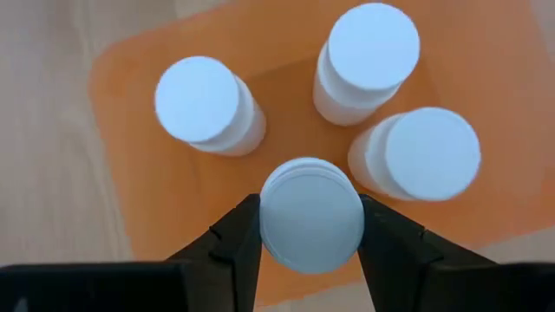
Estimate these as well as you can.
Which way, closer to the camera or farther from it, must the orange basket at x=130, y=78 be carried to arrive at the round cap at x=276, y=227? closer
Which side of the image would the round cap at x=276, y=227 move toward on its way to the orange basket at x=130, y=78, the left or the right? left
Is the round cap at x=276, y=227 under 2.3 inches across? yes
